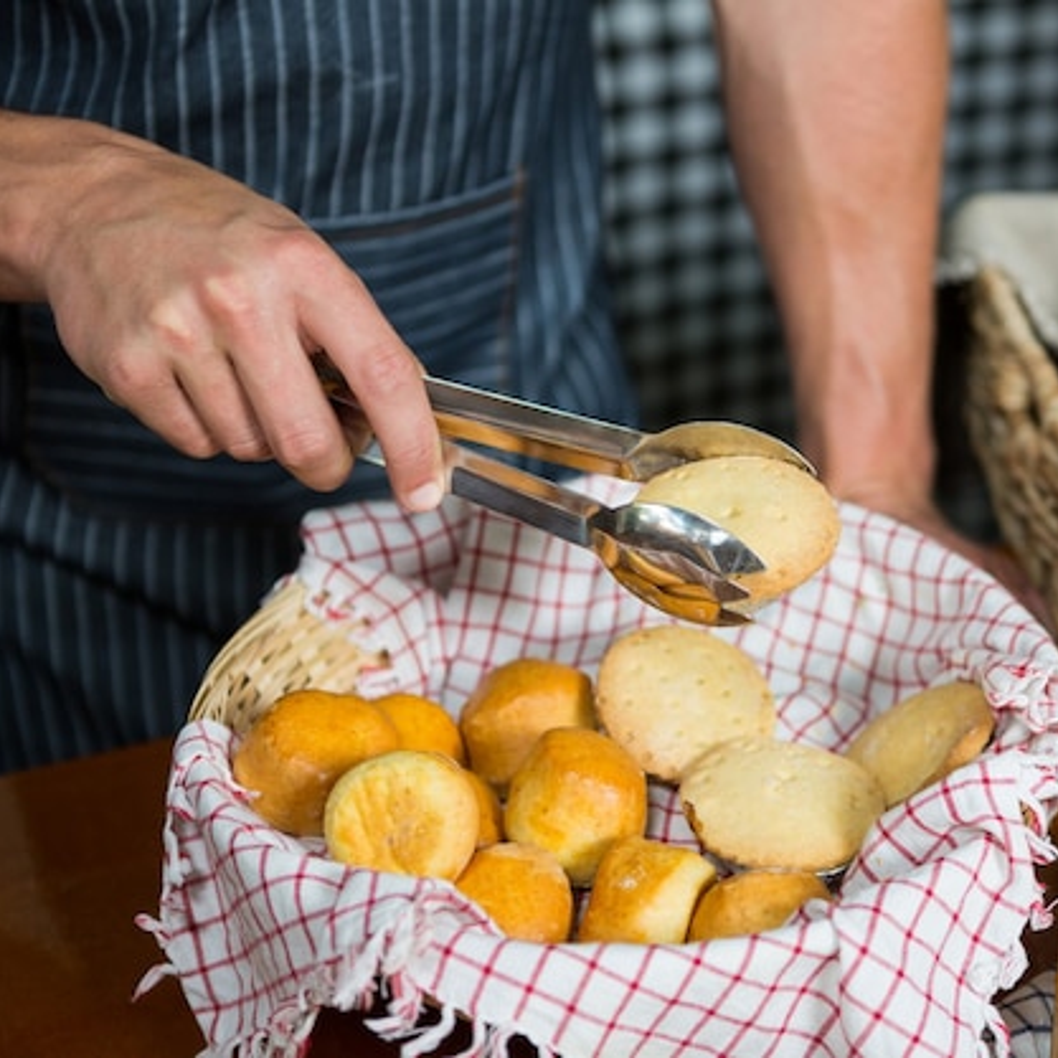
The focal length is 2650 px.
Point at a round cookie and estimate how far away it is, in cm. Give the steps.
Location: (780, 805)
Edge pixels: (678, 795), (884, 810)
Size in pixels = sqrt((884 - 678)^2 + (810 - 795)^2) = 207 px
Actual size: about 8.1 cm
Depth = focal length * actual size / size in pixels = 2650 * 8.1 / 207 = 103.7 cm
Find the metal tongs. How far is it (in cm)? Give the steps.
Location: (597, 447)
Edge pixels: (318, 361), (759, 564)
Size in pixels = sqrt((759 - 318)^2 + (564 - 361)^2) = 485 px
Actual size: about 19.1 cm
Depth = focal length * actual size / size in pixels = 2650 * 19.1 / 485 = 104.4 cm
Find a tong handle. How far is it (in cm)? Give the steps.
Location: (516, 424)
Edge pixels: (318, 374), (630, 455)
Size in pixels = sqrt((630 - 318)^2 + (455 - 374)^2) = 322 px
Actual size: about 12.7 cm
Depth = focal length * actual size / size in pixels = 2650 * 12.7 / 322 = 104.5 cm
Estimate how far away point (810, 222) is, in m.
1.379
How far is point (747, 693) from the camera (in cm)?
110.9
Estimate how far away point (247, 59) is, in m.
1.222
